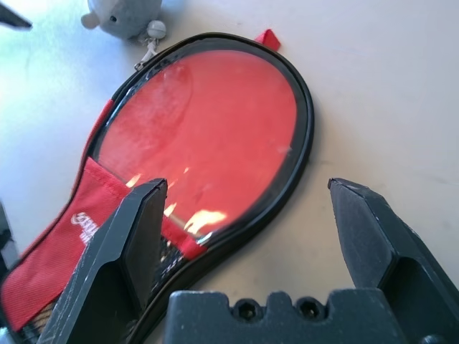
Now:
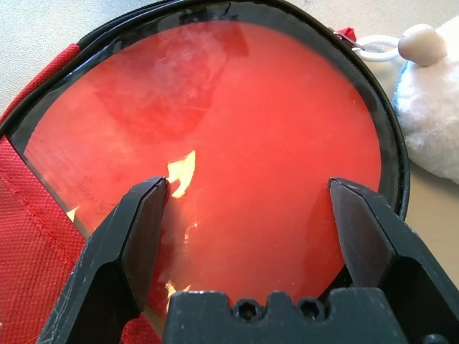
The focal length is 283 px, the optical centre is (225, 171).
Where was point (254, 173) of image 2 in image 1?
[217, 141]
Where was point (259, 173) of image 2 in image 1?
[220, 140]
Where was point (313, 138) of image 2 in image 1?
[248, 113]
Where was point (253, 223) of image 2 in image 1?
[221, 166]
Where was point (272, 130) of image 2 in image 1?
[224, 116]
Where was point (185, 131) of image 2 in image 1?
[178, 132]
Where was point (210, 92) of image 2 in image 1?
[188, 108]
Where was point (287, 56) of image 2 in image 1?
[227, 75]
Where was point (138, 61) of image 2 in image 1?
[148, 105]
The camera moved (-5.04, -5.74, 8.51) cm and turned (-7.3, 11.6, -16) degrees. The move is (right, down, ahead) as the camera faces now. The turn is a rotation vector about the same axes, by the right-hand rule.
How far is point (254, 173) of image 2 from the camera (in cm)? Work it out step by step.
In image 1: (217, 141)
Lens distortion: small
With the camera's turn undone = (217, 141) rotated by (7.3, -11.6, 16) degrees = (173, 94)
Shift in x = 173 − 254 = -81 px
Pixels from centre = 173 − 225 = -52 px
Depth = (focal length × move right − pixels from centre × move ahead) / shift = (283 × (-5.04) − (-52) × 8.51) / (-81) = (-1426.32 − (-442.52)) / (-81) = -983.8 / (-81) = 12.1 cm
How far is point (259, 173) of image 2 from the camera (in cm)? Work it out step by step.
In image 1: (220, 140)
Lens distortion: small
With the camera's turn undone = (220, 140) rotated by (7.3, -11.6, 16) degrees = (176, 94)
Shift in x = 176 − 259 = -83 px
Pixels from centre = 176 − 225 = -49 px
Depth = (focal length × move right − pixels from centre × move ahead) / shift = (283 × (-5.04) − (-49) × 8.51) / (-83) = (-1426.32 − (-416.99)) / (-83) = -1009.33 / (-83) = 12.2 cm
